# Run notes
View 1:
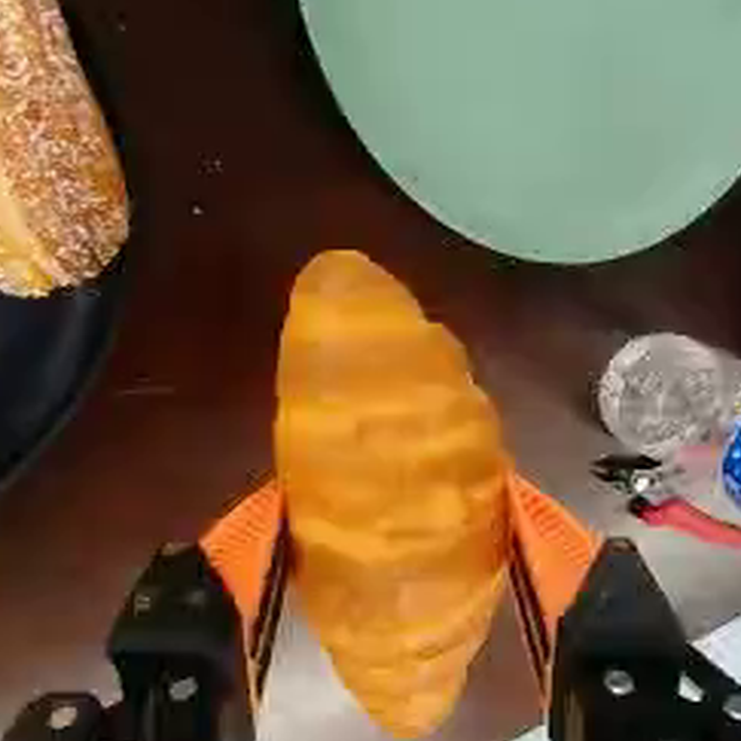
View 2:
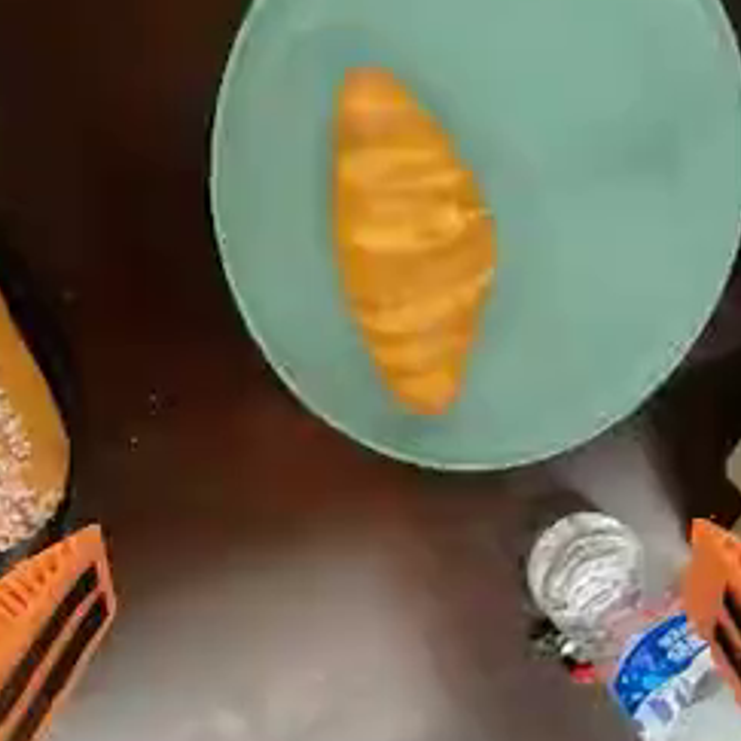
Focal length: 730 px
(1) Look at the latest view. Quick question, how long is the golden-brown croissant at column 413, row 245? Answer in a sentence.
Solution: Measured along its longest side, the golden-brown croissant at column 413, row 245 is about 127 millimetres.
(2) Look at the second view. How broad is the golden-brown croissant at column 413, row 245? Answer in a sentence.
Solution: The width across the golden-brown croissant at column 413, row 245 works out to 63 millimetres.
